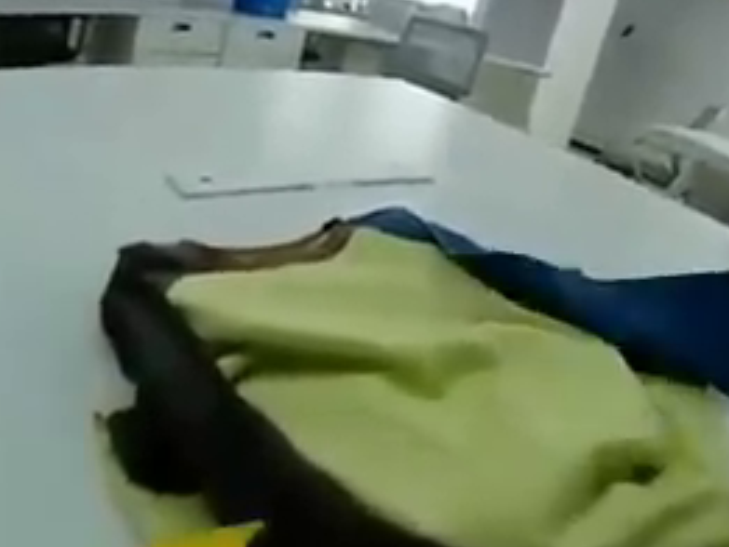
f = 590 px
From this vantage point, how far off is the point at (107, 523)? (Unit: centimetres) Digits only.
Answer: 19.7
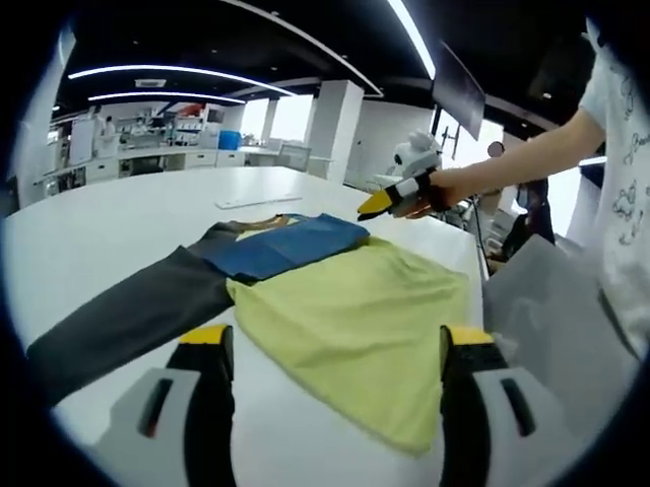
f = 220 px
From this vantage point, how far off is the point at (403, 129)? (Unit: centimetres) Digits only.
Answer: 458.1
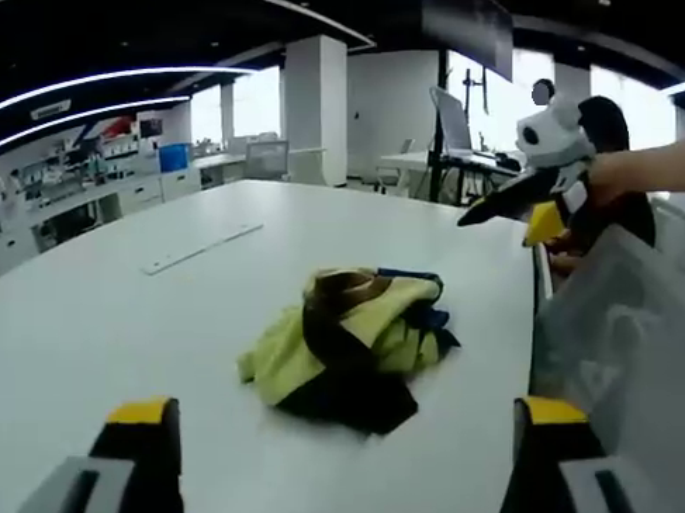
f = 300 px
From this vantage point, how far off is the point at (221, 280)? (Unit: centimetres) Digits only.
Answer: 43.3
